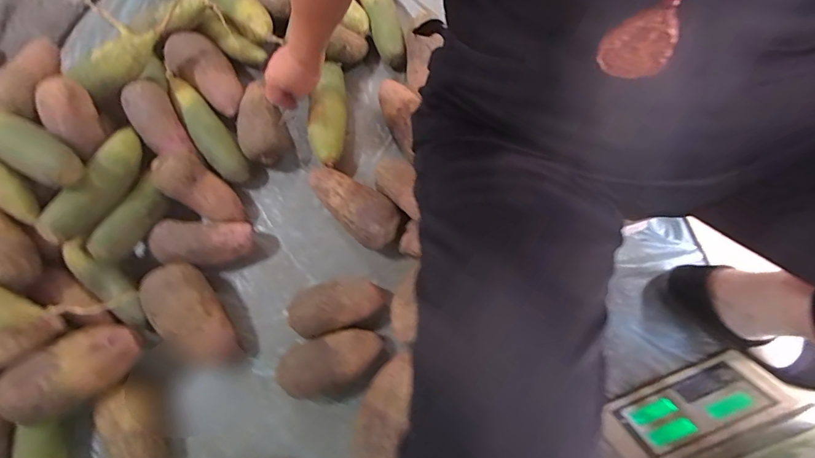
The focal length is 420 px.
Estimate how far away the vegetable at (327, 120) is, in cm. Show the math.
Endpoints: (333, 62), (323, 164)
True size: about 17.2 cm
Apparent size = sqrt((333 - 323)^2 + (164 - 62)^2) = 102 px
Distance from the camera = focal length * true size / apparent size = 420 * 17.2 / 102 = 70.8 cm
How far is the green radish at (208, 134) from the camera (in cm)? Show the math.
Endpoints: (166, 73), (248, 180)
True size: about 21.9 cm
Apparent size = sqrt((248 - 166)^2 + (180 - 73)^2) = 135 px
Distance from the camera = focal length * true size / apparent size = 420 * 21.9 / 135 = 68.1 cm
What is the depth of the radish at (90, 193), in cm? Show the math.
Endpoints: (138, 137), (45, 239)
True size: about 19.8 cm
Apparent size = sqrt((138 - 45)^2 + (239 - 137)^2) = 138 px
Distance from the camera = focal length * true size / apparent size = 420 * 19.8 / 138 = 60.3 cm
